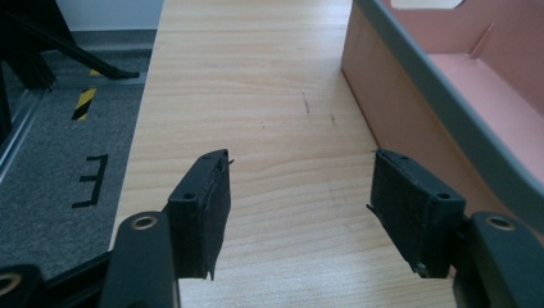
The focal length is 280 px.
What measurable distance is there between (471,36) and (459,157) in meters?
0.252

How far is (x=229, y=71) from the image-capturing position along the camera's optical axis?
0.283 metres

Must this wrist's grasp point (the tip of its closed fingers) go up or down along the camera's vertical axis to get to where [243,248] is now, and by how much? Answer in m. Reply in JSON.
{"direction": "down", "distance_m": 0.052}

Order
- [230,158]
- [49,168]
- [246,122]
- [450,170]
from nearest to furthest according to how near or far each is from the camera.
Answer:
[450,170], [230,158], [246,122], [49,168]

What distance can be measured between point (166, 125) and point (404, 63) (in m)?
0.183

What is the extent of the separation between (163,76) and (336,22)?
0.784 ft

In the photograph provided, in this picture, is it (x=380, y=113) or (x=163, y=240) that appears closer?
(x=163, y=240)

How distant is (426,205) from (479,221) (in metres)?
0.011

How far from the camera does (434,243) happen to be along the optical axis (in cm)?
7.3

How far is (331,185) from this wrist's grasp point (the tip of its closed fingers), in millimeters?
99

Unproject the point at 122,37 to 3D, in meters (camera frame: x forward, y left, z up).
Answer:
(1.295, 0.697, 0.543)

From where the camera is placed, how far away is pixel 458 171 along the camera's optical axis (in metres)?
0.141

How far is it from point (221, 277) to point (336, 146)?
13.2 cm

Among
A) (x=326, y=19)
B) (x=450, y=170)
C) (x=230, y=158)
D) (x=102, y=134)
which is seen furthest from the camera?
(x=102, y=134)

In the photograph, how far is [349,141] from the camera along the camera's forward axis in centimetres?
23.2

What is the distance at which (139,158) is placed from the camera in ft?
0.685

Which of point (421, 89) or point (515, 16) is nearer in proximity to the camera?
point (421, 89)

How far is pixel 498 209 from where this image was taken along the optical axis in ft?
0.390

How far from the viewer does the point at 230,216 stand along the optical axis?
0.602 ft

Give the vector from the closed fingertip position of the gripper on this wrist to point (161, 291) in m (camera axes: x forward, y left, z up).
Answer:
(-0.064, 0.030, -0.018)

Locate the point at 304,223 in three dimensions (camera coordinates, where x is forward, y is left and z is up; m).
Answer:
(0.183, -0.022, -0.047)

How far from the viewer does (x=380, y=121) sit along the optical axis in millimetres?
221

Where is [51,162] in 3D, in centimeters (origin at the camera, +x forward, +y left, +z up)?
(90.6, 72.1, -3.0)

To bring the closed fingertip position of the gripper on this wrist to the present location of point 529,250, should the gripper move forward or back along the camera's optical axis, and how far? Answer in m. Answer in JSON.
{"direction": "back", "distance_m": 0.057}

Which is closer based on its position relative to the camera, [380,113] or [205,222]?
[205,222]

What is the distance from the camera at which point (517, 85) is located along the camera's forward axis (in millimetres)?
281

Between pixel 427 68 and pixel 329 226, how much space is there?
11.1cm
